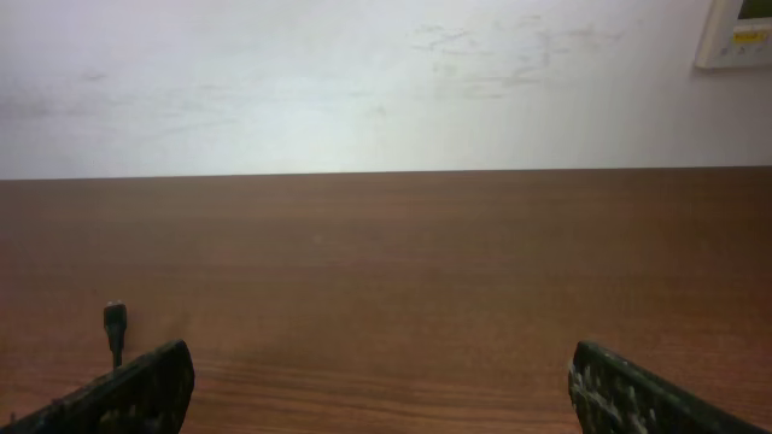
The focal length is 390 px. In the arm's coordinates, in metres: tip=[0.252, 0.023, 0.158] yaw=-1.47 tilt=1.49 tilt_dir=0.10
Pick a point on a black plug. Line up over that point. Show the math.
Black plug: at (116, 323)
Where the gripper would land: below the image
Error right in the image ≈ -0.237 m
Error up in the image ≈ 0.176 m
Image right, in the arm's axes = (cos(yaw), sin(yaw)) = (cos(-1.47), sin(-1.47)) = (0.101, -0.995)
Image up, in the arm's axes = (-sin(yaw), cos(yaw)) = (0.995, 0.101)
Move = error right · image right + error up · image up = -0.237 · (0.101, -0.995) + 0.176 · (0.995, 0.101) = (0.151, 0.254) m
New position = tip + move = (0.252, 0.023) + (0.151, 0.254) = (0.403, 0.277) m
Distance to move = √(0.151² + 0.254²) = 0.295 m
Lined up before moving (within 0.02 m)? 0.295 ≥ 0.02, so no
